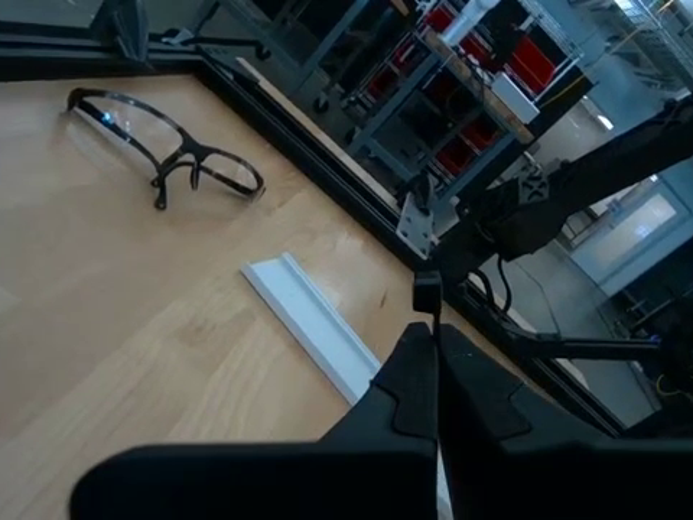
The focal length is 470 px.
If I'm looking through this camera, how far away is point (322, 345)?
Answer:
33.3 centimeters
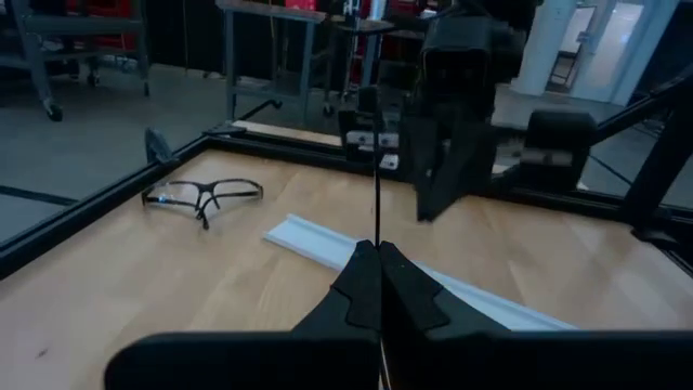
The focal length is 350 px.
If I'm looking through this camera, how far away is point (633, 53)?
Answer:
455.3 centimeters
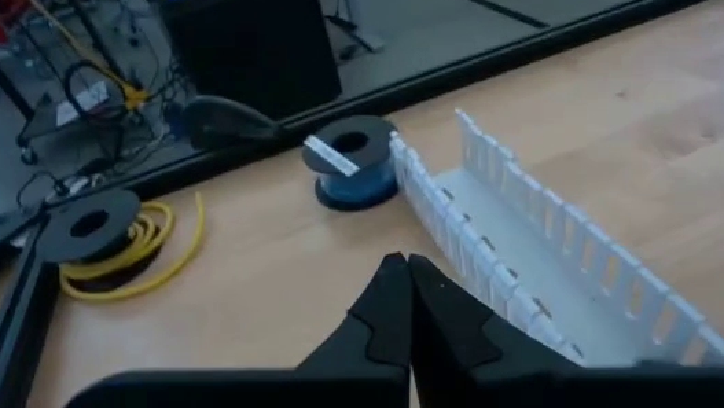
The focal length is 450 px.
If I'm looking through this camera, how far away is point (363, 28)?
Answer:
274.8 centimeters
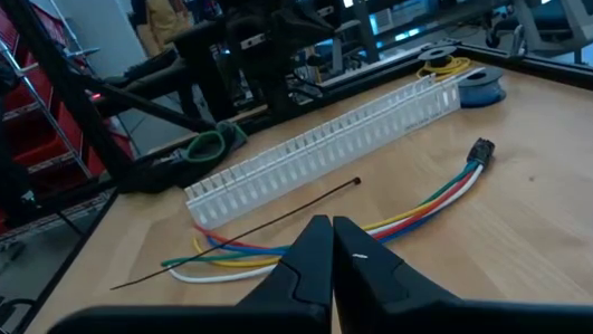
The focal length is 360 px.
If I'm looking through this camera, how far away is point (173, 72)?
Answer:
94.2 centimeters
